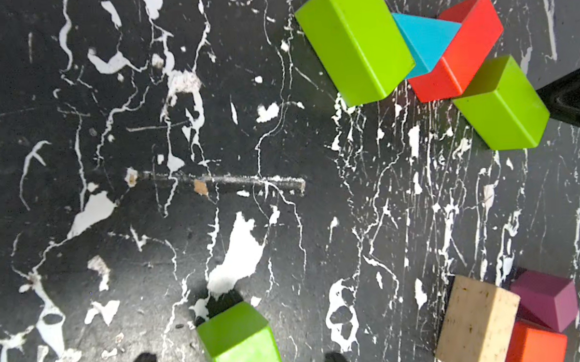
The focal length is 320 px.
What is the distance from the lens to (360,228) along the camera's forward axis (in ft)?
0.687

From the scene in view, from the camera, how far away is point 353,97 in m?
0.191

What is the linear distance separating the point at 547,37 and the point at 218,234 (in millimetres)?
323

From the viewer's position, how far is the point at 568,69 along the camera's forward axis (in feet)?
1.082

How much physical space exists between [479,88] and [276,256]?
0.169 metres

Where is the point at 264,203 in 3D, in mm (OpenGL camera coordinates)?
(-15, -11, -174)

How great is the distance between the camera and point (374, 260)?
0.711 feet

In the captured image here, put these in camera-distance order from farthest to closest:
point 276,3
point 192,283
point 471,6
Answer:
point 471,6, point 276,3, point 192,283

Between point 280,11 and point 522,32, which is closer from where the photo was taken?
point 280,11

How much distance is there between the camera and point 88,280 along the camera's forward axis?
0.130 metres

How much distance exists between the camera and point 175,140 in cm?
14.8

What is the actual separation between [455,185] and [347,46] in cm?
13.9

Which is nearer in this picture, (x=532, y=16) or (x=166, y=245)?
(x=166, y=245)

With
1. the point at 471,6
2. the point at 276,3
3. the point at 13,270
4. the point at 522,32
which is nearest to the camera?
the point at 13,270

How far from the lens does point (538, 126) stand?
9.63 inches

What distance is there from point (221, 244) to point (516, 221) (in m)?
0.256

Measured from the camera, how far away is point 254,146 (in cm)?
17.0

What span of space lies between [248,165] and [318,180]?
0.045 m

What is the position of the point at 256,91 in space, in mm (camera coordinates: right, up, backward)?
(-19, 44, -170)

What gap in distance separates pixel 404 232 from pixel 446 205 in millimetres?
43

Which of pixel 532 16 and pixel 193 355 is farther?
pixel 532 16

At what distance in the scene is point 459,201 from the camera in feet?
0.846

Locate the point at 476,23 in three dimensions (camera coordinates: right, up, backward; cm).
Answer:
(10.8, 8.7, -21.3)
